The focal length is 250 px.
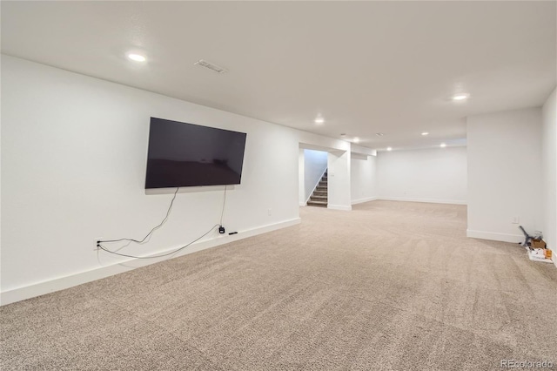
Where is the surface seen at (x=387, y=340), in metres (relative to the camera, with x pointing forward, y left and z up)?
(1.85, -0.81, -1.15)

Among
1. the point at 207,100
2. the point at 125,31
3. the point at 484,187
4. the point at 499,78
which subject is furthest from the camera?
the point at 484,187

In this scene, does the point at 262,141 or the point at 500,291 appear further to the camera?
the point at 262,141

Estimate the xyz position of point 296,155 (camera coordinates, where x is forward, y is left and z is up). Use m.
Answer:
(6.09, -0.44, 0.73)

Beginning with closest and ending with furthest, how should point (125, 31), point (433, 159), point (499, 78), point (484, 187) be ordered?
point (125, 31) → point (499, 78) → point (484, 187) → point (433, 159)

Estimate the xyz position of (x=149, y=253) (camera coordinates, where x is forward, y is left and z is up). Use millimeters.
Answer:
(3455, 1791, -947)

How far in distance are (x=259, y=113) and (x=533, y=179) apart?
15.9 feet

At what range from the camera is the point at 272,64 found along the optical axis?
254 centimetres

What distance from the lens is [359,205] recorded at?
32.1 feet

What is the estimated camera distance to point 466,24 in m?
1.86

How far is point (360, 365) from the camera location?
63.4 inches

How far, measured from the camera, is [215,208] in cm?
433

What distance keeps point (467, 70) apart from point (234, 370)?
3506mm

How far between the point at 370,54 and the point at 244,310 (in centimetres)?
264

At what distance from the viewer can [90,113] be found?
2904 mm

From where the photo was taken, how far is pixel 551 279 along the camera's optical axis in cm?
288

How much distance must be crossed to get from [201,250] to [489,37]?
4270 millimetres

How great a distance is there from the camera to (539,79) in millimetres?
2959

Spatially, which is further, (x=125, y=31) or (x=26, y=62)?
(x=26, y=62)

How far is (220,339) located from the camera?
188 cm

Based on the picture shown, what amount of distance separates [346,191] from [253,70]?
6.65 m

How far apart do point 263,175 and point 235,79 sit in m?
2.50
